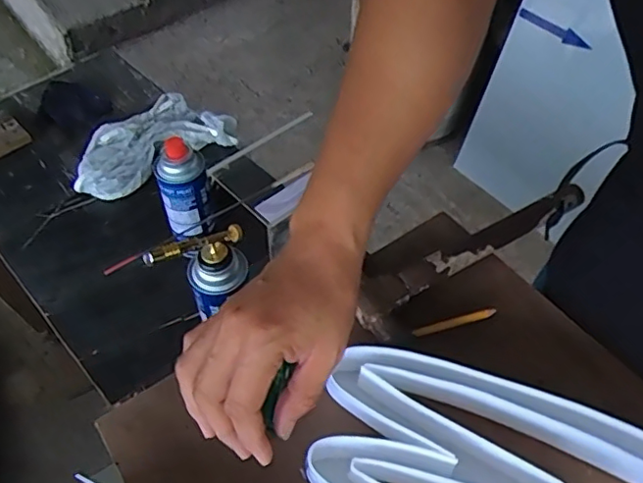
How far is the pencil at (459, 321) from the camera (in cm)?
53.8
